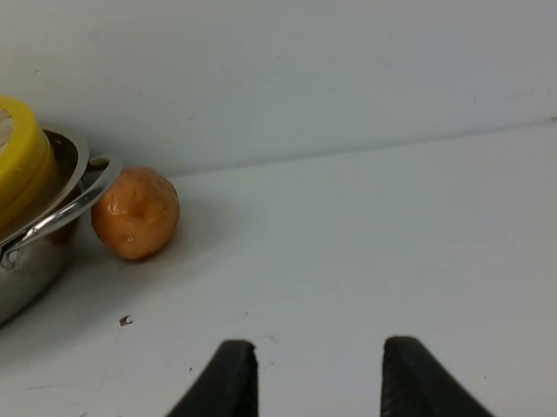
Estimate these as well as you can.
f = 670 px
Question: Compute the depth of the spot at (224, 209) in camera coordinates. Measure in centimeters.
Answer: approx. 53.5 cm

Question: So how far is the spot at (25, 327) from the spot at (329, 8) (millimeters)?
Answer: approx. 323 mm

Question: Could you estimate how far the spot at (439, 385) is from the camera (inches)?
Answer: approx. 3.7 in

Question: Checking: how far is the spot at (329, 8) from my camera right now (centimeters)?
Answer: approx. 52.8 cm

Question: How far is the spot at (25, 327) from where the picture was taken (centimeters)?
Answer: approx. 44.3 cm

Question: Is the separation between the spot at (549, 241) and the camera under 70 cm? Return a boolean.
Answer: true

